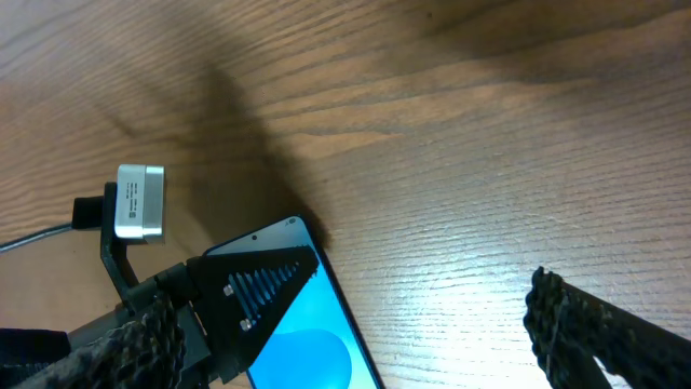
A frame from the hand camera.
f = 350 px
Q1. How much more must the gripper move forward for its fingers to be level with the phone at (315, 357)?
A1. 4.2 in

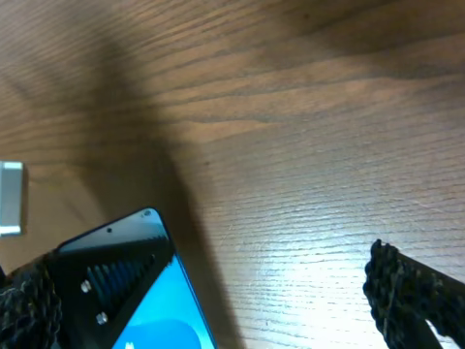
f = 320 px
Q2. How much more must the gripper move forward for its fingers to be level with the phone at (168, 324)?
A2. 3.5 in

